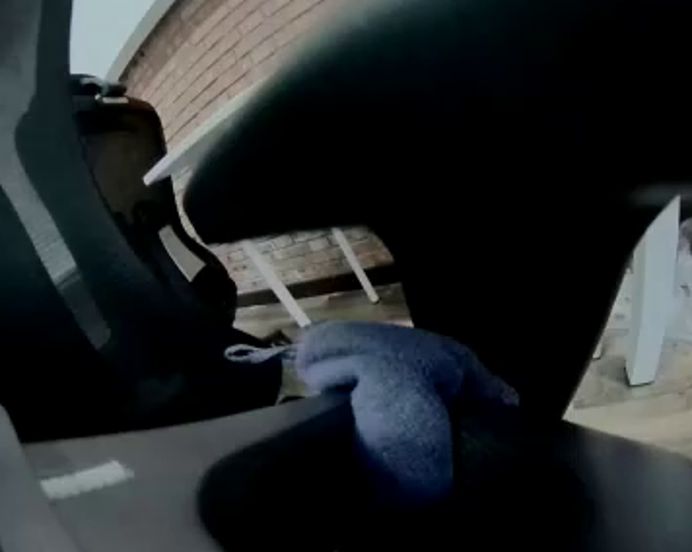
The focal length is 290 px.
depth of the spot at (x=661, y=389)
A: 4 cm B: 18 cm C: 37 cm D: 9 cm
C
Now find how far the spot at (x=385, y=292) is from the spot at (x=311, y=317).
A: 17 cm B: 36 cm
B
Let me know the depth of the spot at (x=385, y=292).
A: 349 cm B: 117 cm C: 202 cm
B
distance camera the spot at (x=245, y=308)
A: 172 cm B: 89 cm
A
